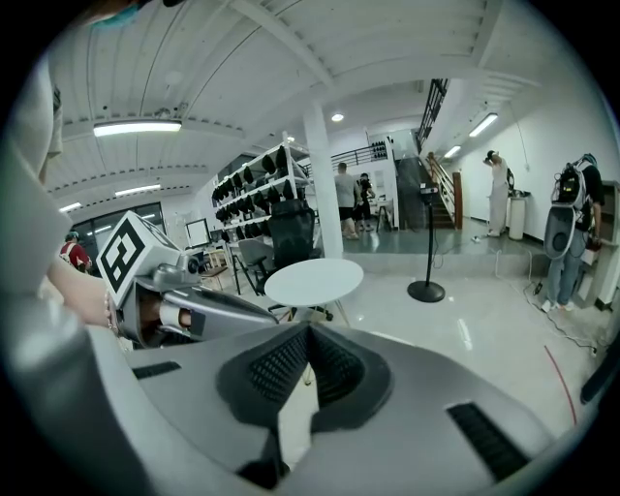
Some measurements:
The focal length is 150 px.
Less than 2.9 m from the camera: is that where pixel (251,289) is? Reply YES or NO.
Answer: YES.
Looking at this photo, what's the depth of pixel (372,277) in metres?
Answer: 1.86 m.
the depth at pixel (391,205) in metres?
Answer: 3.07 m.
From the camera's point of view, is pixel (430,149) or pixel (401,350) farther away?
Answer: Pixel (430,149).
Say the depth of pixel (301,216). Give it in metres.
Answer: 1.41 m.
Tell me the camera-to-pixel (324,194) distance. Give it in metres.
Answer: 1.90 m.
